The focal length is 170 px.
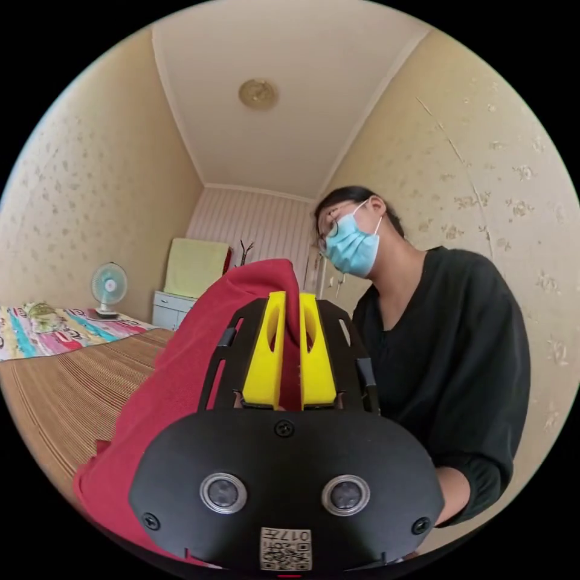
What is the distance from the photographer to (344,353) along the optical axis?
0.078 m

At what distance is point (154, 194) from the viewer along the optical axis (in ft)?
5.250

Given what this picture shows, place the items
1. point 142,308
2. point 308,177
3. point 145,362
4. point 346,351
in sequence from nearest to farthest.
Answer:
point 346,351 < point 145,362 < point 142,308 < point 308,177

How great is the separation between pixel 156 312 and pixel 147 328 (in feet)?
3.848

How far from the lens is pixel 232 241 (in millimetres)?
2801

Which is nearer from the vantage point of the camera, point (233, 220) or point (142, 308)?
point (142, 308)

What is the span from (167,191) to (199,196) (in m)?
0.969

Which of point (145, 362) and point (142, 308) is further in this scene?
point (142, 308)

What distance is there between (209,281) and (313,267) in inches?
70.17

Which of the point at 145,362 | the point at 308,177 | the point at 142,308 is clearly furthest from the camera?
the point at 308,177

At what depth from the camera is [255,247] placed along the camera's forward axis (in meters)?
2.878

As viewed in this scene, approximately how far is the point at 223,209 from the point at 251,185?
2.349ft

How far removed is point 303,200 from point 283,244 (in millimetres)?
1055

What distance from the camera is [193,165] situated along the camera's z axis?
7.153 ft

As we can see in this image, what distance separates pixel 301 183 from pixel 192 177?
199.1 cm

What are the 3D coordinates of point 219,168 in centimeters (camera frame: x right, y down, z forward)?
(-130.7, -226.7, 236.9)

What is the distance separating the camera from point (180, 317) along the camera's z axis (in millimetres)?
2196

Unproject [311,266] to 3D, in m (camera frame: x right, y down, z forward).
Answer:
(0.348, -0.531, 3.039)

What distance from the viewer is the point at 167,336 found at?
3.966 feet

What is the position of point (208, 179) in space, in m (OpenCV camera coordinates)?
(-1.632, -2.271, 2.632)

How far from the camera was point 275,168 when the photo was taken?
2379mm

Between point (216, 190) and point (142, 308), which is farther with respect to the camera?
point (216, 190)

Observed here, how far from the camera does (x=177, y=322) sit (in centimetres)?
217.7
